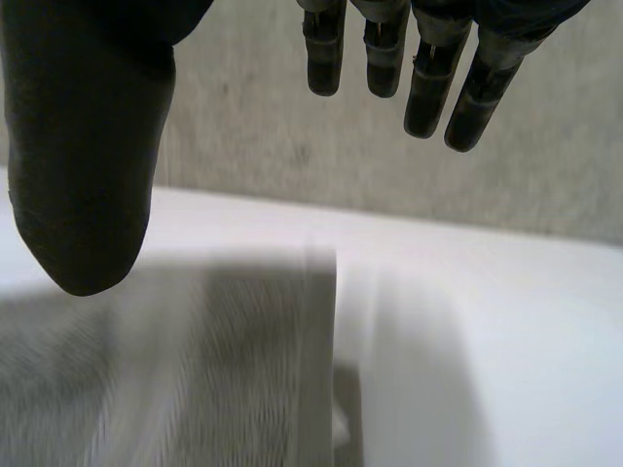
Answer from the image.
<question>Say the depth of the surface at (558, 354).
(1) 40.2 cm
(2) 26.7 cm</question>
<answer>(2)</answer>
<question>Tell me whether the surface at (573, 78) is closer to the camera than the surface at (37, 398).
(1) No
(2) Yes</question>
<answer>(1)</answer>
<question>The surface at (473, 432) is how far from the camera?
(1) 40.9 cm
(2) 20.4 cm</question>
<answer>(2)</answer>
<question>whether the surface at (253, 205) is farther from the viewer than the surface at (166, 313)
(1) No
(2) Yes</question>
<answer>(2)</answer>
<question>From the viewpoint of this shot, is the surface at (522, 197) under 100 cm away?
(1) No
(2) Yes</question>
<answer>(2)</answer>
